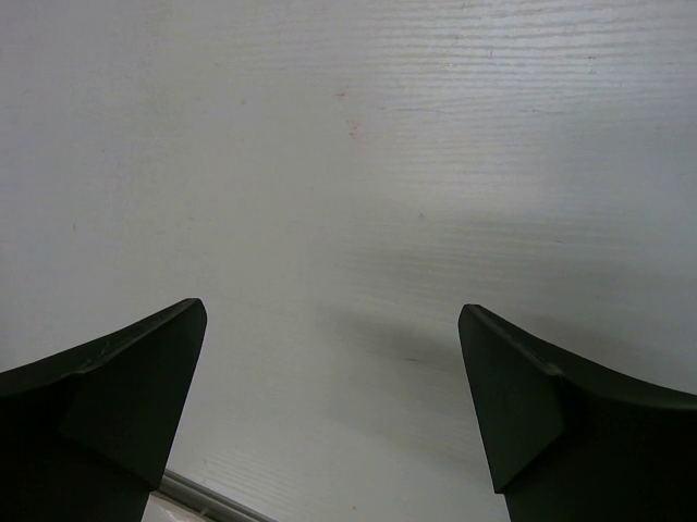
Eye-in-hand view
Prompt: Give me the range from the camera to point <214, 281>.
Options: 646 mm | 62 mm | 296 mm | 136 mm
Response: 296 mm

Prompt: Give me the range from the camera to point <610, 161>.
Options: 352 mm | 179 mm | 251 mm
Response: 179 mm

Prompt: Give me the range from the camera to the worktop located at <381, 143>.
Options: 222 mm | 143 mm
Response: 222 mm

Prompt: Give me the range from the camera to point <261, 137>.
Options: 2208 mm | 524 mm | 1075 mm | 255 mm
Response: 255 mm

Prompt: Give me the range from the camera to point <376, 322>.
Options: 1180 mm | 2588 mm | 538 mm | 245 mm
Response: 245 mm

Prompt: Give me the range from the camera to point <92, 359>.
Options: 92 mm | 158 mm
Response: 92 mm

